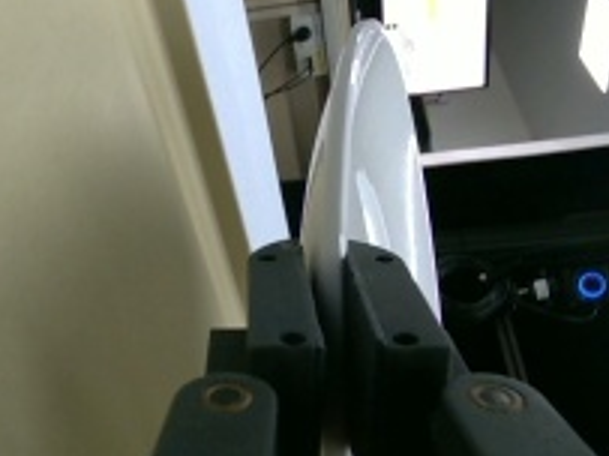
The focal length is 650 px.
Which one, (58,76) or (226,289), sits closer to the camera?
(58,76)

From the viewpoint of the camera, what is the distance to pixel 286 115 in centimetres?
178.6

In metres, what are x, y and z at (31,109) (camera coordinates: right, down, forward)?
(-0.057, -0.025, 0.133)

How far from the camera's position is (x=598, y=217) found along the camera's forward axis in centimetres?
151.2

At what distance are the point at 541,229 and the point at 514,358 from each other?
32.6cm

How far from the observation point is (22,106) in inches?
5.10

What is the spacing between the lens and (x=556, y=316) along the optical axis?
1451mm

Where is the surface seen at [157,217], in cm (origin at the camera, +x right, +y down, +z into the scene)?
(-5.0, -0.4, 21.9)

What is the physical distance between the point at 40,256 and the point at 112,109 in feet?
0.210

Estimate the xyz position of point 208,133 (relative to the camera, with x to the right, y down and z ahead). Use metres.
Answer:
(-0.037, -0.036, 0.252)

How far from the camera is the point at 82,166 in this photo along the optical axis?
6.22 inches

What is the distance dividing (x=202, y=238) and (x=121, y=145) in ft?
0.305

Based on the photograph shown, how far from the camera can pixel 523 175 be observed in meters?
1.489

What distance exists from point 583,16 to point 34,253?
170.73 inches

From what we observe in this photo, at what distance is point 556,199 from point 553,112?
309.7 centimetres

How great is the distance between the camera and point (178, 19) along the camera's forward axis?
222 millimetres

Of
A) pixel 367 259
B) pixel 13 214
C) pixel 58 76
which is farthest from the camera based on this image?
pixel 58 76

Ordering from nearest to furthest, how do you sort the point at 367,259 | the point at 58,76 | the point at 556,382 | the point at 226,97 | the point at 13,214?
the point at 367,259 < the point at 13,214 < the point at 58,76 < the point at 226,97 < the point at 556,382

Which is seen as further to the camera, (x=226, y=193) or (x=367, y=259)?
(x=226, y=193)

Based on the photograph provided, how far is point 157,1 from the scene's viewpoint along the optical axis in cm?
21.7

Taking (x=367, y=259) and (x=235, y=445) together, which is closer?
(x=235, y=445)

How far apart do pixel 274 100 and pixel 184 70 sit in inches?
61.21

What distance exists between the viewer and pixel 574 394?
4.581 feet
